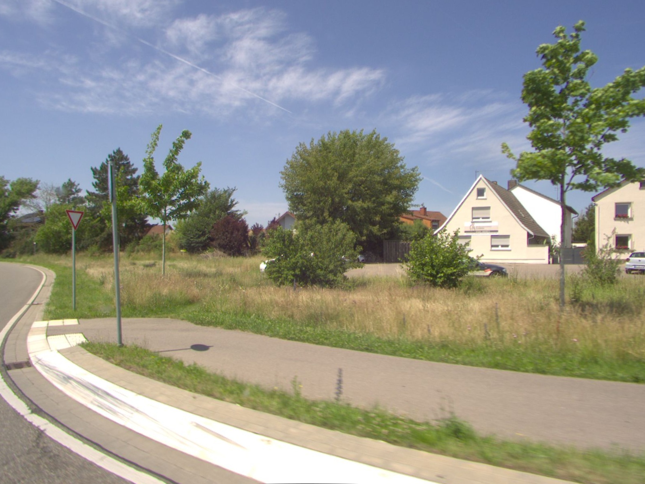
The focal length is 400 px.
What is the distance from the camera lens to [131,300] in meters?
10.8

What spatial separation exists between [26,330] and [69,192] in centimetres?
6358

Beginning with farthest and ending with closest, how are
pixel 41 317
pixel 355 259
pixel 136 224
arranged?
pixel 136 224 → pixel 355 259 → pixel 41 317

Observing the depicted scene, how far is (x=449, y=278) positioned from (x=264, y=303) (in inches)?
313

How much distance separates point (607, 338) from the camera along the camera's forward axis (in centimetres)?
637

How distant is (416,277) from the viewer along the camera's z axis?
47.5ft

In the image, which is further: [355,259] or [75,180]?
[75,180]

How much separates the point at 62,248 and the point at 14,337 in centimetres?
5193

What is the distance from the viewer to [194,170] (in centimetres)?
1769

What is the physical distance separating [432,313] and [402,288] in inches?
156

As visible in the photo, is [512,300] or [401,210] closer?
[512,300]

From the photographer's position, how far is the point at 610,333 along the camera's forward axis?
639 cm

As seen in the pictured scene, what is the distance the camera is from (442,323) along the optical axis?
737 centimetres

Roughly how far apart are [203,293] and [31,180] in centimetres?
6489

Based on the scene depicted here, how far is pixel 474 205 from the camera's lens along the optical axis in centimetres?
3891

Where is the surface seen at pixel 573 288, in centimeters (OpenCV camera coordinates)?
(719, 128, 1166)

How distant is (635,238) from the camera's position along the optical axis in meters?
35.8

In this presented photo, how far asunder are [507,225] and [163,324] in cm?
3617

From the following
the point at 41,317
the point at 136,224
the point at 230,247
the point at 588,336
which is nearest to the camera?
the point at 588,336

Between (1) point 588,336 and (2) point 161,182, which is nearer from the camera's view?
(1) point 588,336

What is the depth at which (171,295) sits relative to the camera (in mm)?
11862

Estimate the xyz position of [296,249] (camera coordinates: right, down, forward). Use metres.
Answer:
(-1.00, 0.29, 14.84)

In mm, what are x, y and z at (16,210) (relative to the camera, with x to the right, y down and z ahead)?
(-46977, -4693, 58881)
